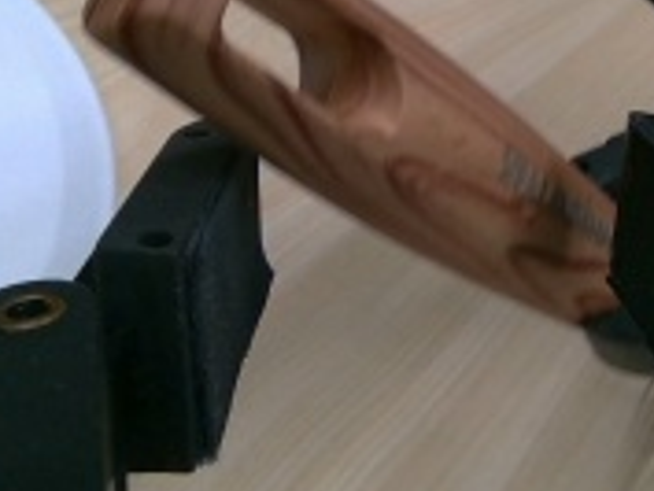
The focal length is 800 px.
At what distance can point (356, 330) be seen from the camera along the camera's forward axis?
230mm

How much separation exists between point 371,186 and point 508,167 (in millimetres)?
22

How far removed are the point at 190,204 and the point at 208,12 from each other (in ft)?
0.06

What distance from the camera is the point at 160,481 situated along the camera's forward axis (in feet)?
0.62

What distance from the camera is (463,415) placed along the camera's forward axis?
22.7 centimetres

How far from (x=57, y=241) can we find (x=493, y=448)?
5.02 inches

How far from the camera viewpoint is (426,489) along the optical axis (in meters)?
0.21

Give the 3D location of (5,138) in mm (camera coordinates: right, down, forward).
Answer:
(-82, -28, 212)

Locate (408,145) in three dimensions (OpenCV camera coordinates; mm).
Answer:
(11, -13, 105)

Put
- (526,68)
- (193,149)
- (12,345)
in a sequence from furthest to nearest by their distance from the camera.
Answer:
(526,68) > (193,149) > (12,345)

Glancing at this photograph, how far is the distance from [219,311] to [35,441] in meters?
0.03

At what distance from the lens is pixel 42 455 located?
58 mm

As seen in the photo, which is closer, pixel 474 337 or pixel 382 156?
pixel 382 156

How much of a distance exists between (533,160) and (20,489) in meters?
0.08

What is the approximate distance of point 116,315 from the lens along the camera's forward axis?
7.9 cm

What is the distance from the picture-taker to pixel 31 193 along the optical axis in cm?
20.6

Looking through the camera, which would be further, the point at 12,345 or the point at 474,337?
the point at 474,337

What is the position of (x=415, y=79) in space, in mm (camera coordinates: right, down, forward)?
(12, -22, 104)

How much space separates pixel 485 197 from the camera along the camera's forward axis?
112 mm

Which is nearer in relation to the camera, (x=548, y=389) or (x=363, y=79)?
(x=363, y=79)

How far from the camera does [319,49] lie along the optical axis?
0.334 feet

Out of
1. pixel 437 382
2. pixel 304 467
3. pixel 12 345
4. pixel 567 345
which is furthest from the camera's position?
pixel 567 345
